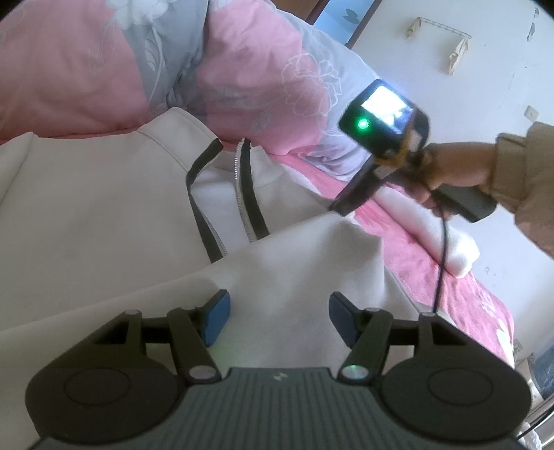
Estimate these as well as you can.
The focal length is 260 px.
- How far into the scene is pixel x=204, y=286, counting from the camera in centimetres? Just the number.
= 14.3
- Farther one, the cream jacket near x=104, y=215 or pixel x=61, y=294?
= cream jacket near x=104, y=215
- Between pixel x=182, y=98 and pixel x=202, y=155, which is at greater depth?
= pixel x=182, y=98
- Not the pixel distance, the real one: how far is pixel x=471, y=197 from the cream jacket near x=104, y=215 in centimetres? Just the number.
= 31.5
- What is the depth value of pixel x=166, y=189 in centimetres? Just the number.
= 20.7
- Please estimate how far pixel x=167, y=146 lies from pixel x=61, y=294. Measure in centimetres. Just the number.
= 17.8
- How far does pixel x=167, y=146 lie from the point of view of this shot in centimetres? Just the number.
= 22.9
